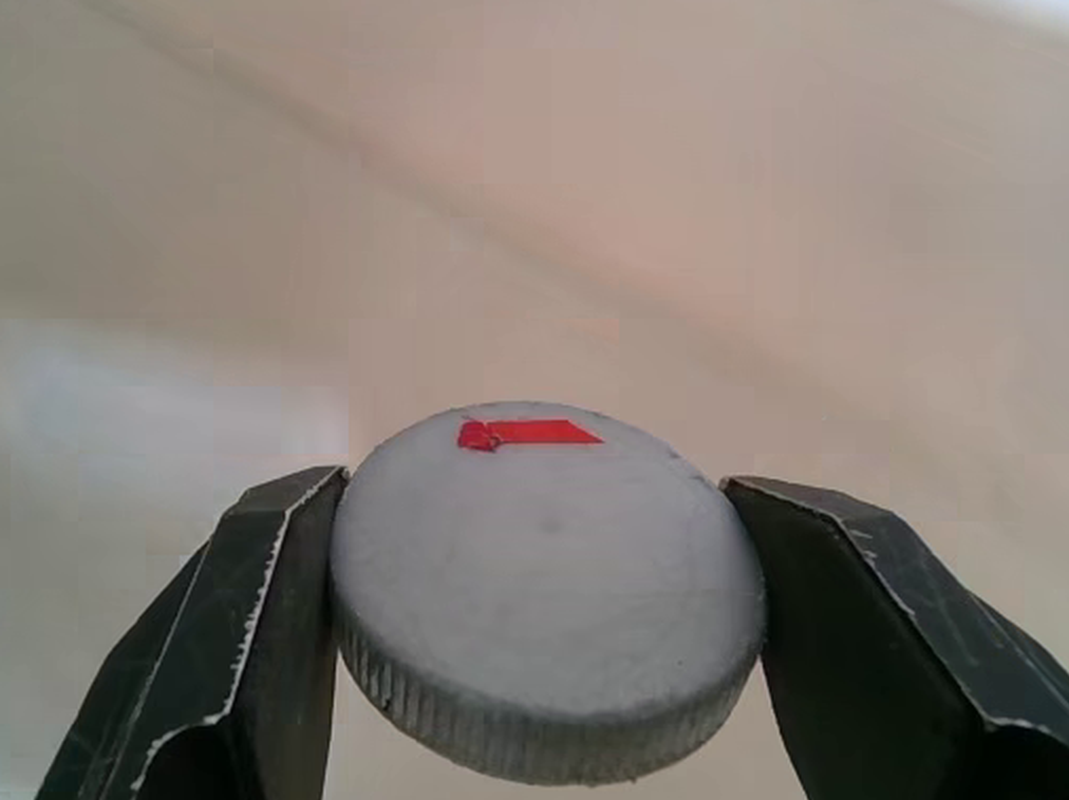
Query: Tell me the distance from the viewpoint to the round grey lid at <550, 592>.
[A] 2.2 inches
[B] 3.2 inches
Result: [B]
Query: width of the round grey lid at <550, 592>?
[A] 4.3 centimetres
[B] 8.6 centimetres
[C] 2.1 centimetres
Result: [A]
